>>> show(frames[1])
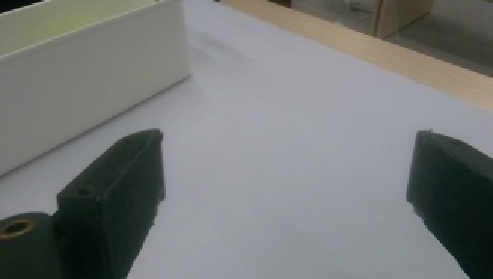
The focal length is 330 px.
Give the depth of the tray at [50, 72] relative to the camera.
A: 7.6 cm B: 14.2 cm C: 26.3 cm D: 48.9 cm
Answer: C
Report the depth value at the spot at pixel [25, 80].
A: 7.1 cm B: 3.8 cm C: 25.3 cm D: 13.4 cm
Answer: C
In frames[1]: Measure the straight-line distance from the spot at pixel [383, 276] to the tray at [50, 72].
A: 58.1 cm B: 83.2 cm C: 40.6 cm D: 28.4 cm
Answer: D
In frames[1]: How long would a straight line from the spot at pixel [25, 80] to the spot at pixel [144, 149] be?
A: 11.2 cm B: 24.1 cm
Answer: B
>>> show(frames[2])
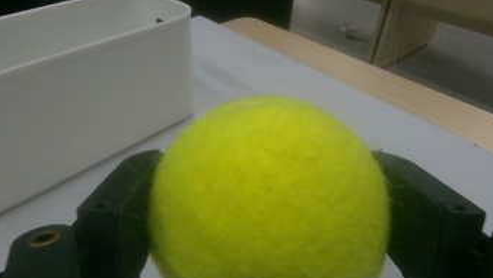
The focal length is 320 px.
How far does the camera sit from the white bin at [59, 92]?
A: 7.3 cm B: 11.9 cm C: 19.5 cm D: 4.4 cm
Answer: C
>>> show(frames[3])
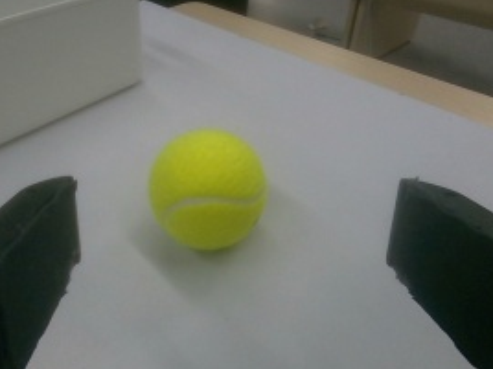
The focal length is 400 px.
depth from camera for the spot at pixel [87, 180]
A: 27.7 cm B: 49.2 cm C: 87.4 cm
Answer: A
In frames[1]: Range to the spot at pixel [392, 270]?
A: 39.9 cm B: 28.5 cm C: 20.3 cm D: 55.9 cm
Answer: C
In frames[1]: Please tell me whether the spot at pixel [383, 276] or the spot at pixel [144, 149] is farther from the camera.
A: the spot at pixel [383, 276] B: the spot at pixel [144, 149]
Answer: A
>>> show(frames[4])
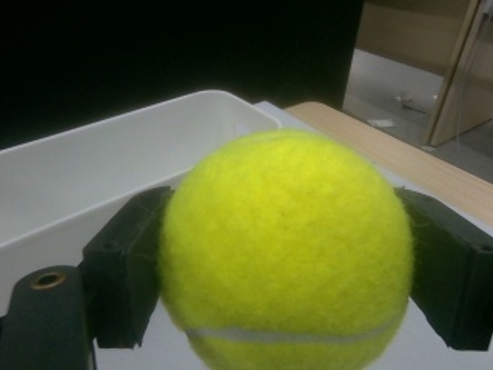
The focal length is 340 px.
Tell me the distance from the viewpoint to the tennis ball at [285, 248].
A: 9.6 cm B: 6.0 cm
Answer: B
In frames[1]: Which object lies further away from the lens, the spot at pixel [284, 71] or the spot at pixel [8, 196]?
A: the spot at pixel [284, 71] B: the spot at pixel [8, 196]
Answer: A
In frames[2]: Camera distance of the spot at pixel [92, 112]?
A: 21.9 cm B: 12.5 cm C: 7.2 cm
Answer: A
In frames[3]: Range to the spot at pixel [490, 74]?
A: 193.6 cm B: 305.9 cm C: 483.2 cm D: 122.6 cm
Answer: A
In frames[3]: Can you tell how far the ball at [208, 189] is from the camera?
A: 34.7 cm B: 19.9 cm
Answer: B
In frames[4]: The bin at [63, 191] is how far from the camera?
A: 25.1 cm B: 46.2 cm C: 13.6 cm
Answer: A
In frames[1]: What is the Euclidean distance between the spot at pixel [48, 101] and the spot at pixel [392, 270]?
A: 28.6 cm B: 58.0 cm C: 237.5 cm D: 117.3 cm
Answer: A
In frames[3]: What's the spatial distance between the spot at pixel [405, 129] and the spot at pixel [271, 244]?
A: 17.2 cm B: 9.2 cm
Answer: A
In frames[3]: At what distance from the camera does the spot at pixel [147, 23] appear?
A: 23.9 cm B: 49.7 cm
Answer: B
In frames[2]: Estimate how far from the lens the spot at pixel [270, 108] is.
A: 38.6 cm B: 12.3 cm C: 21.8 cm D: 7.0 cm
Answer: D
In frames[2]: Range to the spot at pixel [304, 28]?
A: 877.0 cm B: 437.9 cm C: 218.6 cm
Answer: C
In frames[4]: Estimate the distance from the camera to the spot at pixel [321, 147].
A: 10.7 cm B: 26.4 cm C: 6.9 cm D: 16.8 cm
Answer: C
